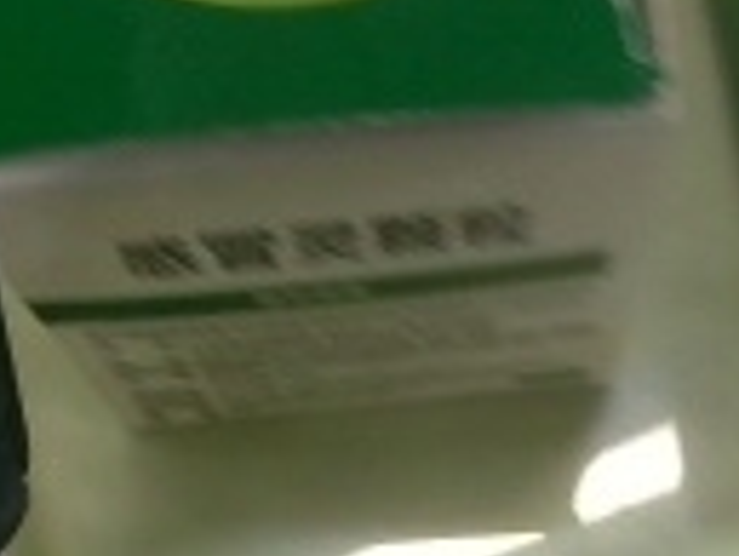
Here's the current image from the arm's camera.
the spot at column 604, row 449 range from camera: 18.9 cm
real distance the spot at column 627, row 20 to the spot at column 186, row 278: 6.0 cm
depth to the spot at column 627, row 20: 13.0 cm
the spot at column 369, row 214 depth: 14.2 cm
depth at the spot at column 696, row 226: 20.5 cm
